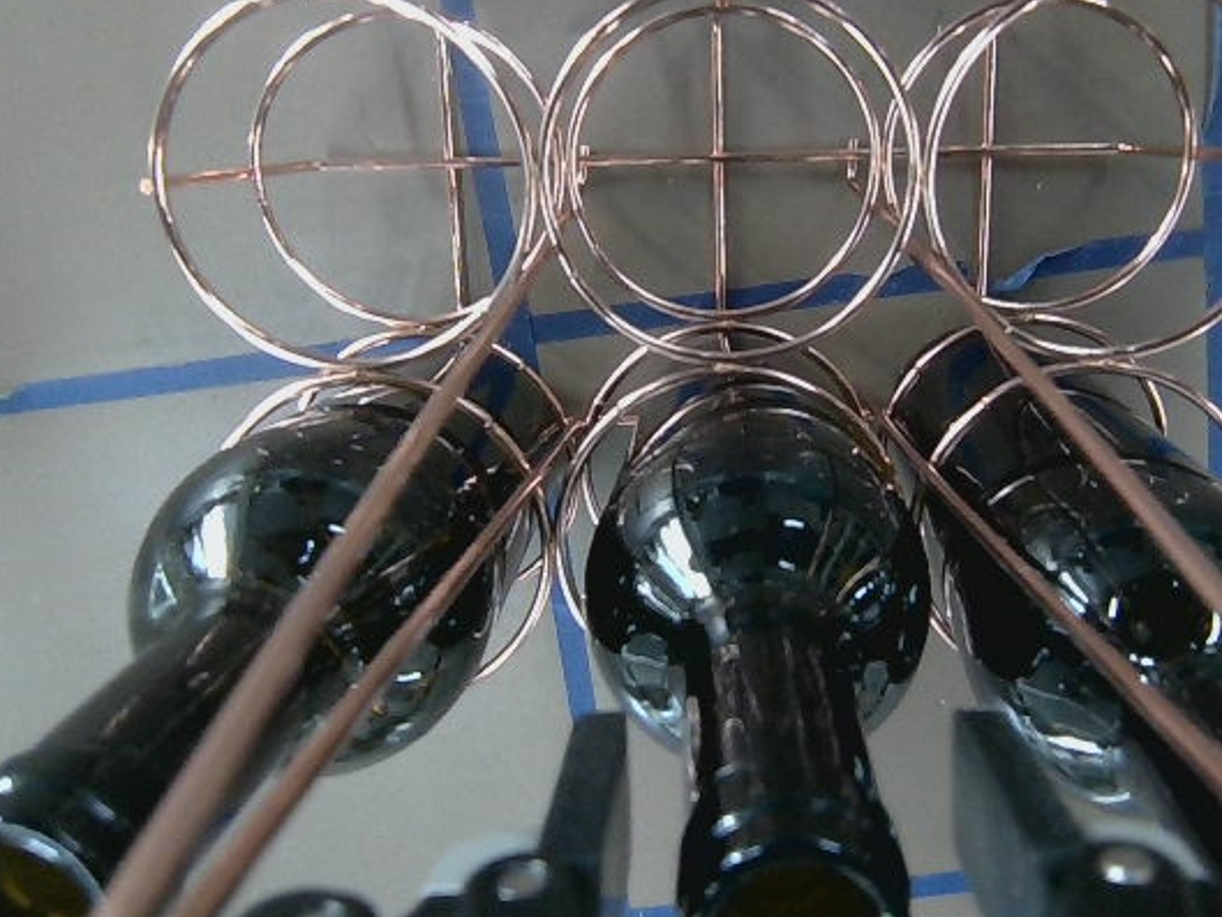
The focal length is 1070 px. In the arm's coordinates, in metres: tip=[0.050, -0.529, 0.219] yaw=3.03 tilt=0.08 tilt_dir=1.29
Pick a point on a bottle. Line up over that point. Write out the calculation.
Bottle: at (758, 583)
Where the gripper would land: (790, 771)
Offset right in the image ≈ -0.003 m
Offset up in the image ≈ 0.012 m
Image right, in the arm's axes = (cos(yaw), sin(yaw)) = (cos(3.03), sin(3.03)) = (-0.994, 0.111)
Image up, in the arm's axes = (-sin(yaw), cos(yaw)) = (-0.111, -0.994)
Move = offset right × image right + offset up × image up = -0.003 × (-0.994, 0.111) + 0.012 × (-0.111, -0.994) = (0.002, -0.012) m
Goal = tip + move = (0.050, -0.529) + (0.002, -0.012) = (0.052, -0.541) m
Distance to move = √(0.002² + (-0.012)²) = 0.012 m
Lined up to begin with (within 0.02 m)? 0.012 < 0.02, so yes
